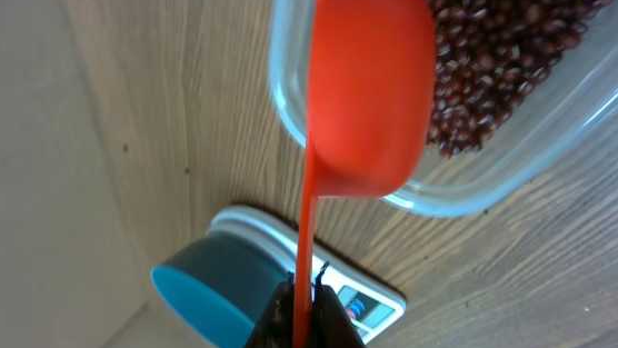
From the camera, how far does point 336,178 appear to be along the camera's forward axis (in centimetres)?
9.5

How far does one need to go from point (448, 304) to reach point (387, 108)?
0.287 meters

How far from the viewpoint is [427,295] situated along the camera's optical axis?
329 millimetres

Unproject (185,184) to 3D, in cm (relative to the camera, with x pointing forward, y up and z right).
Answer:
(44.3, -1.2, -15.1)

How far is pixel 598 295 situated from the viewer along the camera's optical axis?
0.235 meters

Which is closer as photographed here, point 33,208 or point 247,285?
point 247,285

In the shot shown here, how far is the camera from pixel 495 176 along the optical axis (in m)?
0.149

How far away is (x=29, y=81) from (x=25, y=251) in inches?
10.68

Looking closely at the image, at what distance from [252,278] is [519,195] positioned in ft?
0.736

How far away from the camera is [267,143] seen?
0.317 meters

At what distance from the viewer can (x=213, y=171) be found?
390 mm

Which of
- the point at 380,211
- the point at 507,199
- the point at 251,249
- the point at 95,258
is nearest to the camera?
the point at 507,199

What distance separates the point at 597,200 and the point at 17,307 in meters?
0.742

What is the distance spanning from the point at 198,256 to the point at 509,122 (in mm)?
276

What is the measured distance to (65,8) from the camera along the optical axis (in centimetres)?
35.1

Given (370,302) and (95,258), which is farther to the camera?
(95,258)

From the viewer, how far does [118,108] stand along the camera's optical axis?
1.369 ft

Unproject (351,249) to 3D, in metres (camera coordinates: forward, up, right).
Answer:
(0.345, -0.072, 0.041)

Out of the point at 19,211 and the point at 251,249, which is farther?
the point at 19,211

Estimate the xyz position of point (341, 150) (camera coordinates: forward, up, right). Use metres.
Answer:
(0.091, 0.006, 0.008)

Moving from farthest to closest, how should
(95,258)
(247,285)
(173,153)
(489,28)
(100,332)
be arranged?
1. (100,332)
2. (95,258)
3. (173,153)
4. (247,285)
5. (489,28)

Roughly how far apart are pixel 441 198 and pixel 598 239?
125mm

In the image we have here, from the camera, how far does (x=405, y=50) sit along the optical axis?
0.090 meters
